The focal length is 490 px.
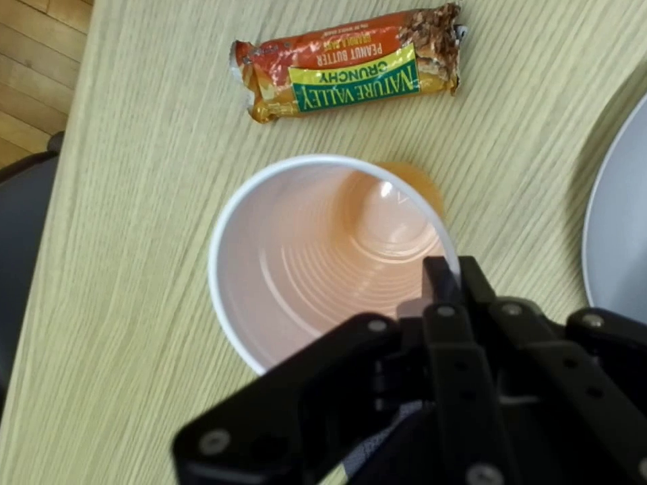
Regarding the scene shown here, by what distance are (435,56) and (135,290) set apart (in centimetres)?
25.2

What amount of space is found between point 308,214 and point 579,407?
164mm

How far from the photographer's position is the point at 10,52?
1.13m

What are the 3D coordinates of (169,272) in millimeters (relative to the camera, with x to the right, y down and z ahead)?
(-105, 21, 347)

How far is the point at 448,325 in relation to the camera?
4.69 inches

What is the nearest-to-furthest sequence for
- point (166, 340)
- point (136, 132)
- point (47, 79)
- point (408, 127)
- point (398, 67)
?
point (398, 67)
point (408, 127)
point (136, 132)
point (166, 340)
point (47, 79)

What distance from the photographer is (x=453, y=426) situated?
7.9 cm

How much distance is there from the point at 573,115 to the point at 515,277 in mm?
101

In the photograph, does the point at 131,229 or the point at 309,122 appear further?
the point at 131,229

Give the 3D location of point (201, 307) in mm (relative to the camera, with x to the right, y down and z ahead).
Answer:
(-84, 45, 351)

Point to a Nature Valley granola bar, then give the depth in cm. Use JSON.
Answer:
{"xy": [350, 64], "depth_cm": 26.0}

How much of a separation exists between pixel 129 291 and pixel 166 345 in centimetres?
4.7

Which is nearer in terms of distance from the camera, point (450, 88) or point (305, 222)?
point (305, 222)

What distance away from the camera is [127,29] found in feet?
0.98

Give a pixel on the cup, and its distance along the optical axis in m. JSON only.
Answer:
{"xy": [323, 250], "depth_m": 0.246}

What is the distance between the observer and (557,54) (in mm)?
260

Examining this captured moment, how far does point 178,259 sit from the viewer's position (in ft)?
1.12

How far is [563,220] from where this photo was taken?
28.7cm

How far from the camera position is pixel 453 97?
27.7 cm
